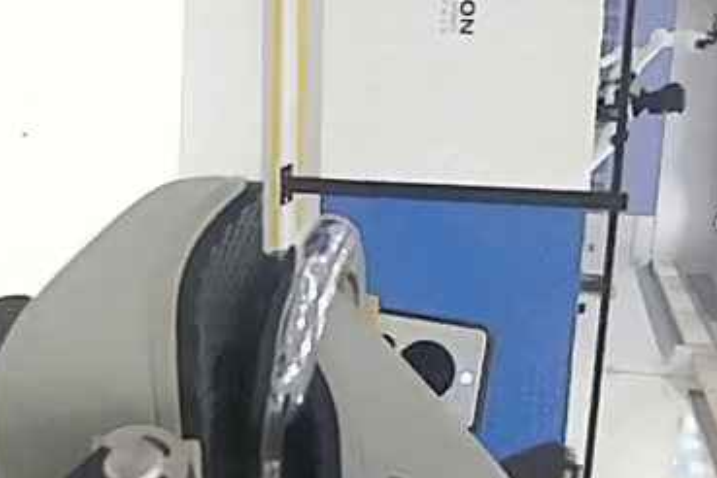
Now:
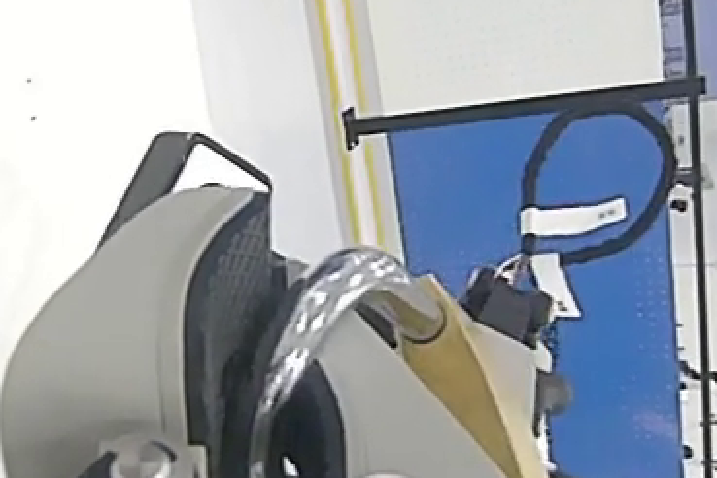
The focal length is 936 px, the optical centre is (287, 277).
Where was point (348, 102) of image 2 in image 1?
[288, 159]
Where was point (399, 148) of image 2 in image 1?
[329, 211]
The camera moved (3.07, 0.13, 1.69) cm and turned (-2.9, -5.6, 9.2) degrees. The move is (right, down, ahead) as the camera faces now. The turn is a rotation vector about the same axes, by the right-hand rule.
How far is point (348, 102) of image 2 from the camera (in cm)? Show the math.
In image 1: (288, 159)
Lens distortion: small
With the camera's turn undone = (288, 159) rotated by (2.9, 5.6, -9.2) degrees = (357, 104)
Parallax in x = 357 − 348 = 9 px, too small to triangulate
Depth ≈ 327.2 cm
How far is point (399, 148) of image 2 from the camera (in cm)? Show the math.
In image 1: (329, 211)
Lens distortion: small
With the camera's turn undone = (329, 211) rotated by (2.9, 5.6, -9.2) degrees = (406, 149)
Parallax in x = 406 − 399 = 7 px, too small to triangulate
Depth ≈ 324.3 cm
